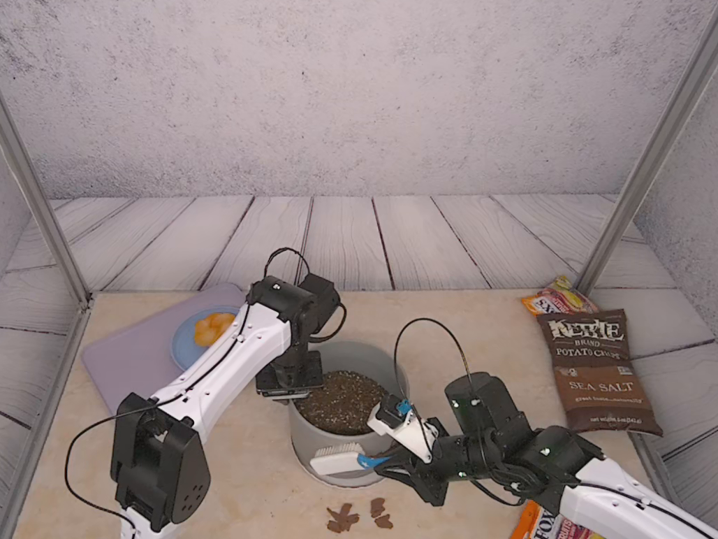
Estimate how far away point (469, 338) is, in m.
1.155
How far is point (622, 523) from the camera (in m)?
0.491
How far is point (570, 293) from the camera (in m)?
1.195
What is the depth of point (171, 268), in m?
1.226
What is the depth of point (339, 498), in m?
0.916
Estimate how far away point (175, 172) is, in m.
1.040
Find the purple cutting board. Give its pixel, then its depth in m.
(126, 361), 1.124 m
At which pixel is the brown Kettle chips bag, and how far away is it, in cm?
(598, 386), 103.4 cm
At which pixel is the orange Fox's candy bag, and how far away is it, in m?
(561, 298), 1.177 m
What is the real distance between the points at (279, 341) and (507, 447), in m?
0.285
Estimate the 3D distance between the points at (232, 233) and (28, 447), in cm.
59.5
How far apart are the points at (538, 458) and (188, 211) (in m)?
0.833
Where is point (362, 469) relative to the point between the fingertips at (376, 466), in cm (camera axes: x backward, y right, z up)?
-1.7, -1.8, -0.8
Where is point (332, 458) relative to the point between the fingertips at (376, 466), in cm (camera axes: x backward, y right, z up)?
-5.9, -6.1, -0.2
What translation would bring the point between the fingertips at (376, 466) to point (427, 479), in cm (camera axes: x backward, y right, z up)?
9.3, 5.1, 0.7
